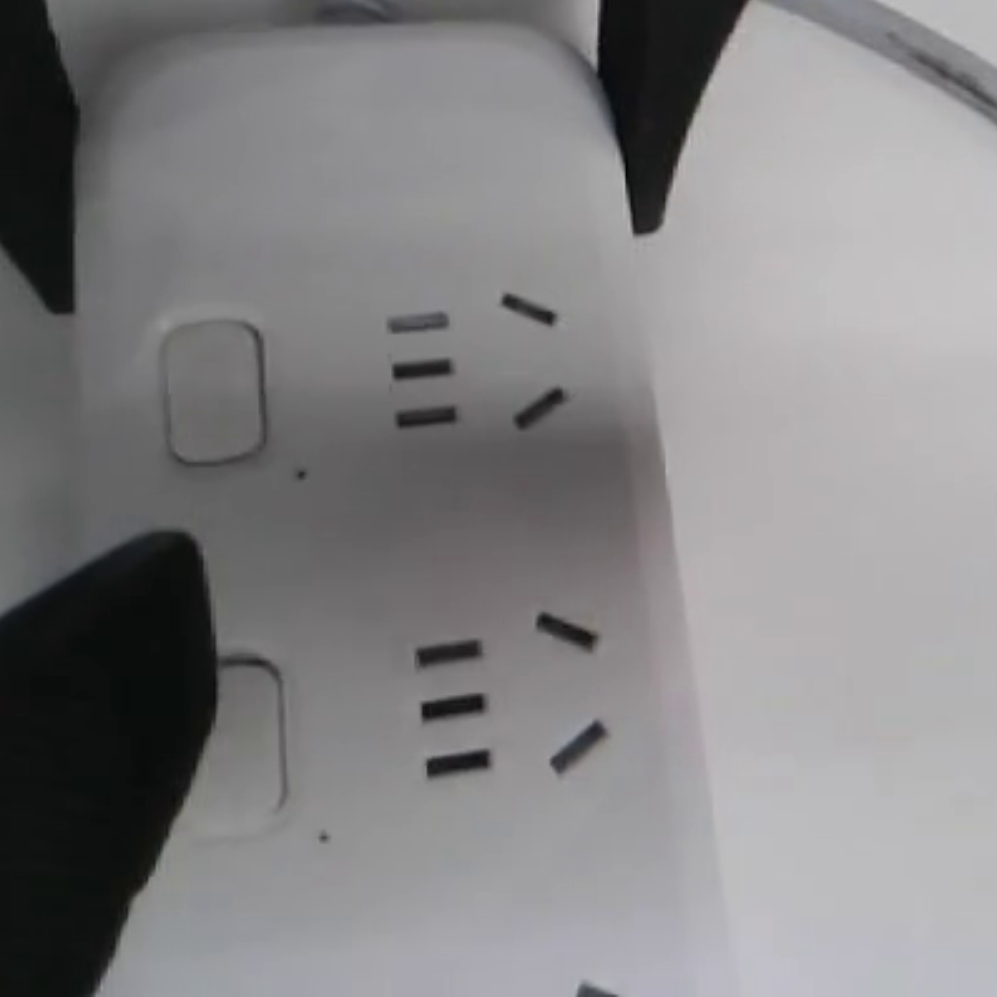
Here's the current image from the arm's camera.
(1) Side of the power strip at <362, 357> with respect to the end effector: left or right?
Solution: Left, as far as I can tell.
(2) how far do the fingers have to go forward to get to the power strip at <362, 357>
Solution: Looks like 4.0 centimetres.
